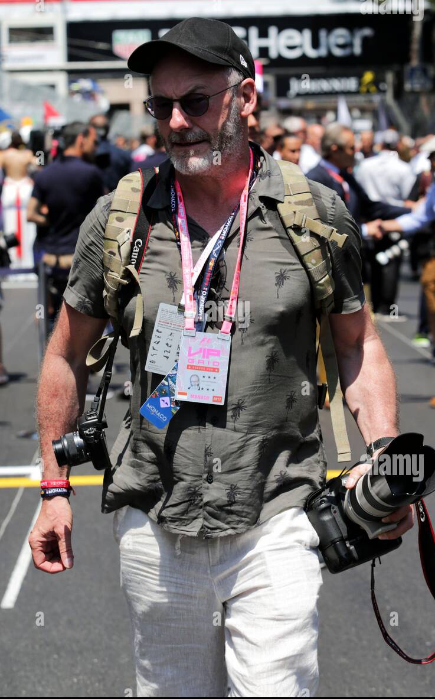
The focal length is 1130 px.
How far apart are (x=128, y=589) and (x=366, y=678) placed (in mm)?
1734

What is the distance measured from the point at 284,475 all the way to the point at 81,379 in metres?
0.61

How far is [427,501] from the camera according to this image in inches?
253

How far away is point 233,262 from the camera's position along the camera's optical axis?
272 cm

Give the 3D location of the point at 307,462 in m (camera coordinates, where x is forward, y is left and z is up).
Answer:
(2.81, -0.22, -0.28)

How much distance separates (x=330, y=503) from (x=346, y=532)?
0.27ft

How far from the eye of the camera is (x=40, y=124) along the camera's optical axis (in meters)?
22.3

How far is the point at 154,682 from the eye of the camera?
2.77m

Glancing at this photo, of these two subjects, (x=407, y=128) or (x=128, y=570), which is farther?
(x=407, y=128)

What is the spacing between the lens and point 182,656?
109 inches

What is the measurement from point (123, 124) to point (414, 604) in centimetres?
2600

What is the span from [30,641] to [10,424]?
395cm

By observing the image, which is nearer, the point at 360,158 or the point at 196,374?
the point at 196,374

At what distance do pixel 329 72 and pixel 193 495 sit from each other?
28662 mm

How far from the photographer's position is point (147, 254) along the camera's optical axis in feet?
9.00

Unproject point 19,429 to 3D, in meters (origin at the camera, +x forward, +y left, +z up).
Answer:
(8.23, 1.44, -0.58)

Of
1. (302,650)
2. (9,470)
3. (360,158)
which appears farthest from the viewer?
(360,158)

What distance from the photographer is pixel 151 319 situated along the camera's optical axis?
8.94 ft

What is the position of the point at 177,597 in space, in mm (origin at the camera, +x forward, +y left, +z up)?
(2728, 97, -595)

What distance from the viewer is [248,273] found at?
2702 mm

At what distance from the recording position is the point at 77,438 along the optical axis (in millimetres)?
2820

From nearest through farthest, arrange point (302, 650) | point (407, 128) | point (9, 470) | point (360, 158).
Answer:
1. point (302, 650)
2. point (9, 470)
3. point (360, 158)
4. point (407, 128)
